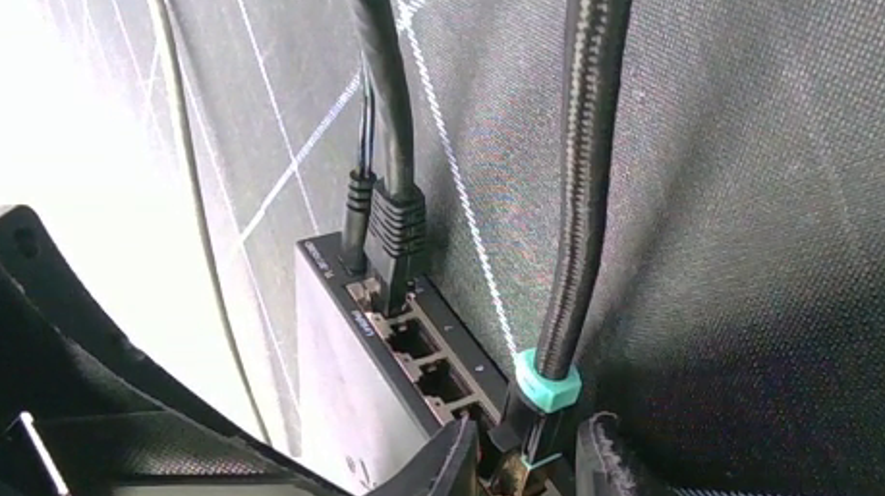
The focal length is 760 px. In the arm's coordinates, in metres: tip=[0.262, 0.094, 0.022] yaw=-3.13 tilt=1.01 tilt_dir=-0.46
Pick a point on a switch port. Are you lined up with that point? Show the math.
Switch port: at (513, 466)
Going straight down, the gripper lands at: (525, 441)
Offset right in the picture: about 0.000 m
Offset up in the picture: about -0.004 m
Picture right, in the arm's axes = (cos(yaw), sin(yaw)) = (cos(-3.13), sin(-3.13)) = (-1.000, -0.012)
Picture up, in the arm's axes = (-sin(yaw), cos(yaw)) = (0.012, -1.000)
Move = offset right * picture right + offset up * picture up = 0.000 * (-1.000, -0.012) + (-0.004) * (0.012, -1.000) = (0.000, 0.004) m
Target = tip + move = (0.262, 0.094) + (0.000, 0.004) = (0.262, 0.098) m
Distance to move = sqrt(0.000^2 + 0.004^2) = 0.004 m
Lined up (within 0.02 m)? 0.004 < 0.02, so yes
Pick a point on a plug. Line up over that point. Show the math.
Plug: at (536, 425)
Going straight down, the gripper lands at: (525, 441)
Offset right in the picture: about 0.008 m
Offset up in the picture: about 0.010 m
Picture right, in the arm's axes = (cos(yaw), sin(yaw)) = (cos(-3.13), sin(-3.13)) = (-1.000, -0.012)
Picture up, in the arm's axes = (-sin(yaw), cos(yaw)) = (0.012, -1.000)
Move = offset right * picture right + offset up * picture up = 0.008 * (-1.000, -0.012) + 0.010 * (0.012, -1.000) = (-0.008, -0.010) m
Target = tip + move = (0.262, 0.094) + (-0.008, -0.010) = (0.254, 0.084) m
Distance to move = sqrt((-0.008)^2 + (-0.010)^2) = 0.013 m
Lined up already (within 0.02 m)? 0.013 < 0.02, so yes
